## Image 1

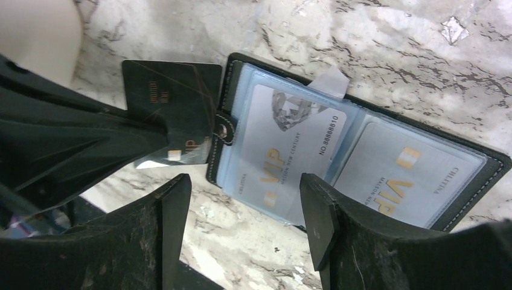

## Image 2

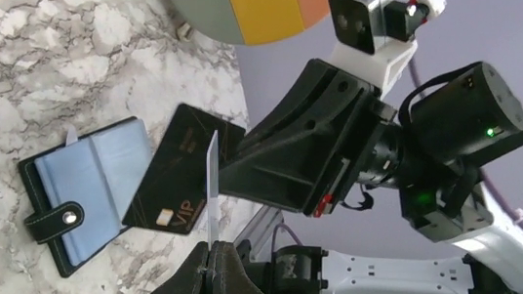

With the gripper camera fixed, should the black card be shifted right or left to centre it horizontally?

Right.

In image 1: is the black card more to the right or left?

Left.

